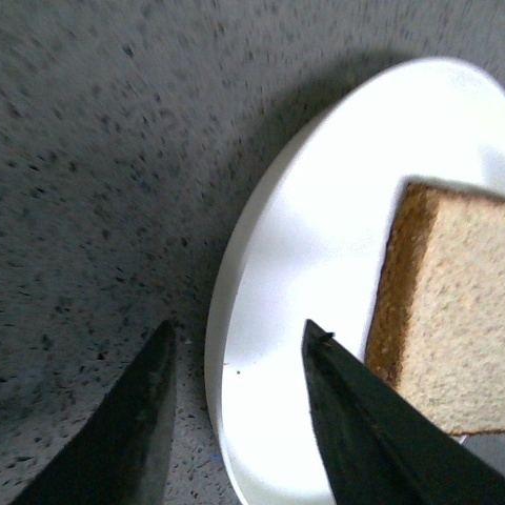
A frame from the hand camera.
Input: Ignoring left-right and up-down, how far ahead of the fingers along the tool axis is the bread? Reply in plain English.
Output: 0.048 m more.
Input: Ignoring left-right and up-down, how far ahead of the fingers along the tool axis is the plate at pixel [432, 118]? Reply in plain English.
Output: 0.091 m more.
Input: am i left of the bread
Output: yes
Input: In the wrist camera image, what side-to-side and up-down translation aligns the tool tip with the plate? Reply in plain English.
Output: Shift it 0.085 m to the right and 0.033 m up.
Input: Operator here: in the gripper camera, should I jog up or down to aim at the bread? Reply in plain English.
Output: Go down.
